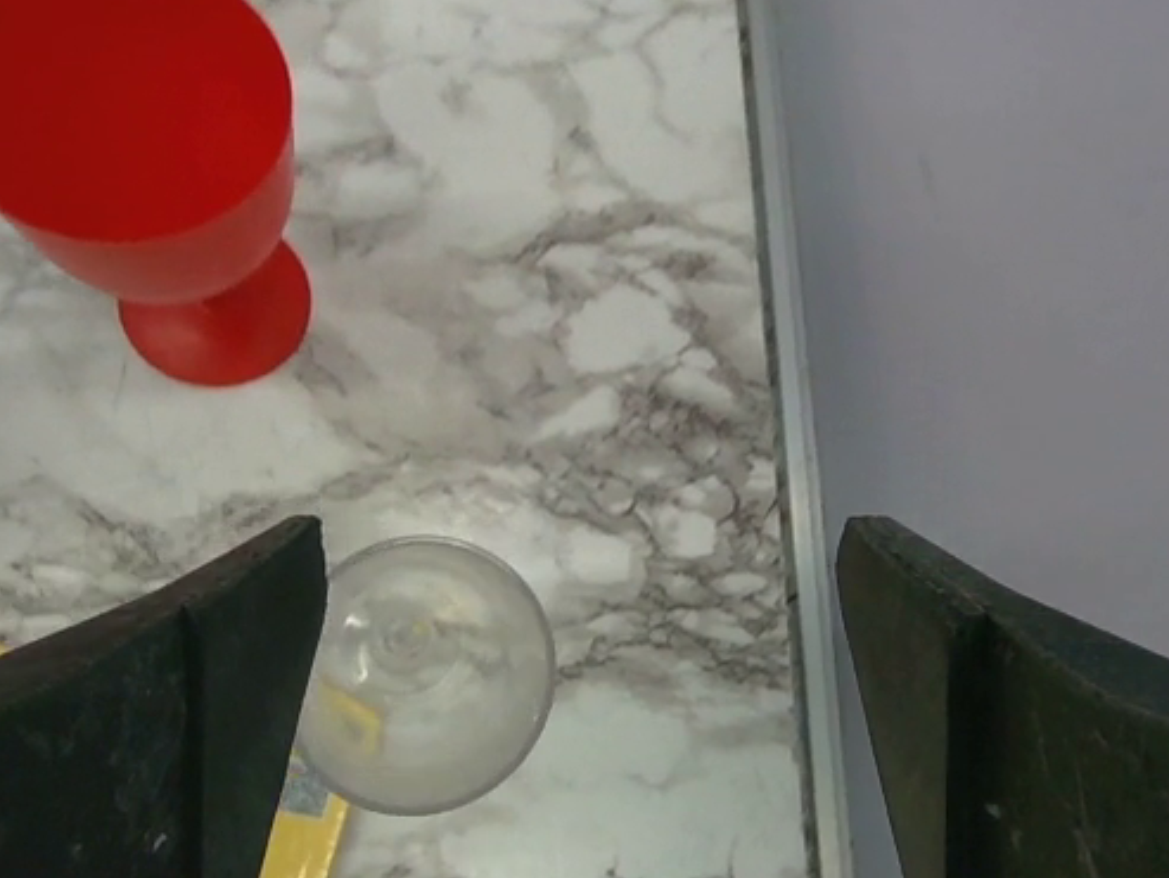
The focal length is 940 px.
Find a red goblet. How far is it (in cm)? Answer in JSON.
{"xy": [107, 86], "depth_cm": 25.0}
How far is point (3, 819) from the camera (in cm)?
7.0
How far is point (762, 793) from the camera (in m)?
0.408
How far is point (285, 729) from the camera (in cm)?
12.9
